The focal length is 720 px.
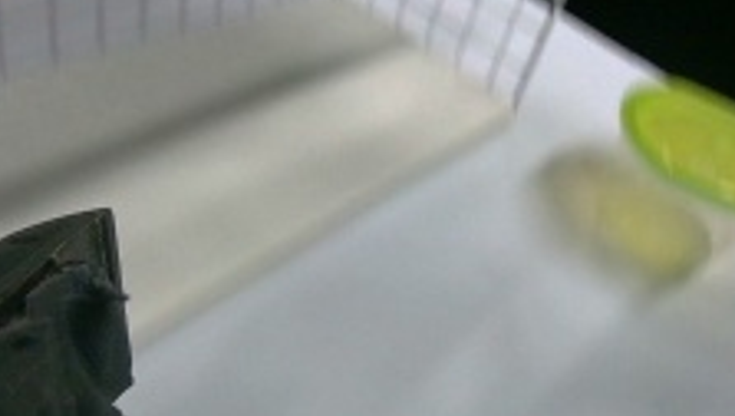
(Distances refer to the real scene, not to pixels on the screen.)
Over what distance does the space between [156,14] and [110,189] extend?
148mm

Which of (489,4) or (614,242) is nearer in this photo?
(614,242)

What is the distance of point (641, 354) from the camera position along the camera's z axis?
0.328 metres

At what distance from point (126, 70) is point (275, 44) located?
0.089m

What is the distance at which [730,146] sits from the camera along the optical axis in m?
0.381

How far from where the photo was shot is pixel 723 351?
1.124ft

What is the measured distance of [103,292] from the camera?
0.082 m

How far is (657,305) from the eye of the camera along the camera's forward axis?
1.170 feet

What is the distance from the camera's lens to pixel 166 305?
0.272m

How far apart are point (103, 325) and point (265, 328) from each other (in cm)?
21.0

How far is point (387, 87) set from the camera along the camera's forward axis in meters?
0.415

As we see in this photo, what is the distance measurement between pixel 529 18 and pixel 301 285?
0.347m

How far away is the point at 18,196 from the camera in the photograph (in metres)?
0.292

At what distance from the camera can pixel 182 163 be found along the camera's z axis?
0.329 m

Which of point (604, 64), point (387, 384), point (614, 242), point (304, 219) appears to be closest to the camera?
point (387, 384)

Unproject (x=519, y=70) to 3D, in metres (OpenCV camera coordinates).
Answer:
(0.106, -0.095, 0.493)

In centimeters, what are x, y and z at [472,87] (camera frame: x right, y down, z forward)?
(6.5, -7.4, 43.9)

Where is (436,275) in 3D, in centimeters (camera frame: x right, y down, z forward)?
(3.3, 3.2, 33.5)

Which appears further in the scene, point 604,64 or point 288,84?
point 604,64

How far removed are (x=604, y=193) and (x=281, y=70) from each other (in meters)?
0.196

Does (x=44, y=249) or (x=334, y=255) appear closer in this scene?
(x=44, y=249)

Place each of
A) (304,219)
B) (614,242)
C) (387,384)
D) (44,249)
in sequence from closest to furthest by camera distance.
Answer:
(44,249)
(387,384)
(304,219)
(614,242)

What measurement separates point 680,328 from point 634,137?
9.8cm
